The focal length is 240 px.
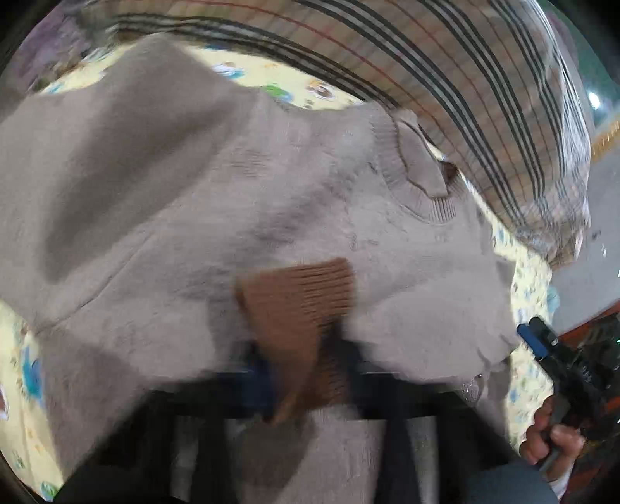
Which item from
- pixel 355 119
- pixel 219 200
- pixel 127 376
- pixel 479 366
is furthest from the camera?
pixel 479 366

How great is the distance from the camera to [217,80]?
0.324 ft

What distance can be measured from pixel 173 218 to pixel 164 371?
0.07 meters

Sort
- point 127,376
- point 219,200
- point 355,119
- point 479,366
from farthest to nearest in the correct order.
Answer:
point 479,366
point 355,119
point 219,200
point 127,376

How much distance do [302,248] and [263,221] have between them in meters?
0.03

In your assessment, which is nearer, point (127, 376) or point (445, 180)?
point (127, 376)

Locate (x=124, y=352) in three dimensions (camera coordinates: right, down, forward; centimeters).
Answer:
(-7.6, 3.8, 7.5)

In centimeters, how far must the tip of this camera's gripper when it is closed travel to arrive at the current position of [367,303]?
4.1

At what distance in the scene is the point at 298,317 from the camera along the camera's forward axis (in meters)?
0.11

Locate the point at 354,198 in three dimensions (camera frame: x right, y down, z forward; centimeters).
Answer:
(3.3, -4.1, 15.1)

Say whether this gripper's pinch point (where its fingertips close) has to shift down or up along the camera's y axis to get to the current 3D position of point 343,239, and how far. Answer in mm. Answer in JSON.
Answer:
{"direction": "up", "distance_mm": 48}

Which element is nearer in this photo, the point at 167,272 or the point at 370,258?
the point at 167,272

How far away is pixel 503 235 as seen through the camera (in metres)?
0.36

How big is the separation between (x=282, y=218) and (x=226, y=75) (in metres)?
0.15

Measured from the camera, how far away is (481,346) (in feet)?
0.64

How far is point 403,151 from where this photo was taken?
159mm

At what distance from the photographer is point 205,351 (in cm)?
9.3

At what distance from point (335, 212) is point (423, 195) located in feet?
0.34

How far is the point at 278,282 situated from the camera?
0.11 metres

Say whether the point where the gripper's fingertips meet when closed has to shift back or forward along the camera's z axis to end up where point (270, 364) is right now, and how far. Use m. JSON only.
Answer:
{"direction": "back", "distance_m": 0.033}

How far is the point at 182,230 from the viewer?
102 mm

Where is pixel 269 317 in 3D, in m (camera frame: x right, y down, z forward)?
(-0.016, 0.025, 0.105)

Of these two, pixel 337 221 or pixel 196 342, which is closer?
pixel 196 342

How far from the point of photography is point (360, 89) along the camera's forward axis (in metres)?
0.21

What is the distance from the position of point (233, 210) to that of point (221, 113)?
5.9cm

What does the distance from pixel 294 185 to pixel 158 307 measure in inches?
3.64

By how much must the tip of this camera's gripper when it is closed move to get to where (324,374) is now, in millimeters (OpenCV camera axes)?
(10, 19, -26)
